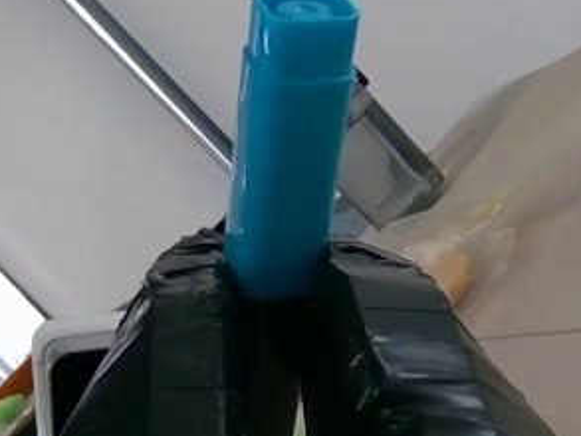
Measured from the camera, the light-blue cap at (290, 129) is 8 cm away.
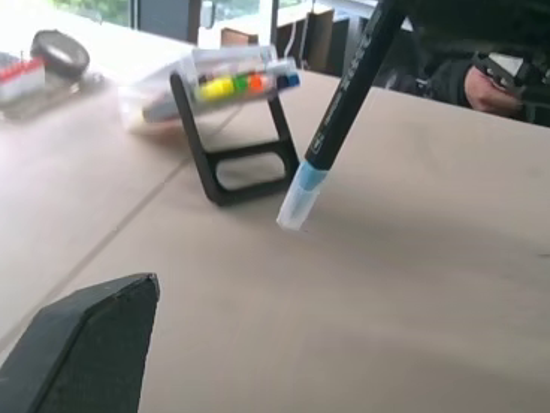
Measured from the camera, the spot at pixel (2, 139) is 46 cm away.
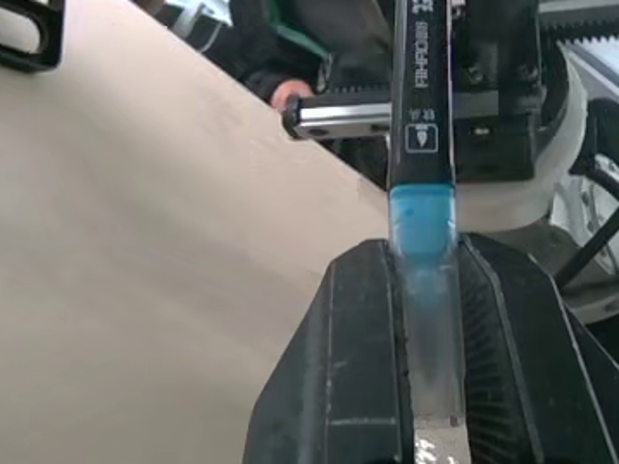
Measured from the camera, the barrel at (418, 11) is 11 cm away.
